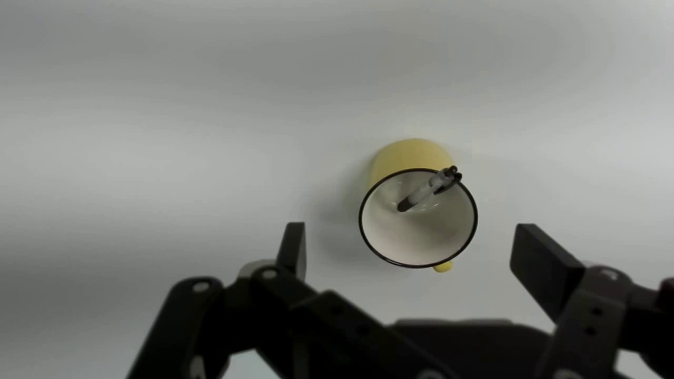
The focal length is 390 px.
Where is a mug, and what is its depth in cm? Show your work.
Position in the image: (417, 238)
Endpoints: (404, 266), (438, 145)
Size in pixels = sqrt((438 - 404)^2 + (266 - 145)^2) = 126 px
Actual size ≈ 11.3 cm
Depth = focal length * actual size / size in pixels = 390 * 11.3 / 126 = 35.0 cm
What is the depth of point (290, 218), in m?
0.438
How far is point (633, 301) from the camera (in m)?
0.109
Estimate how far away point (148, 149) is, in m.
0.413
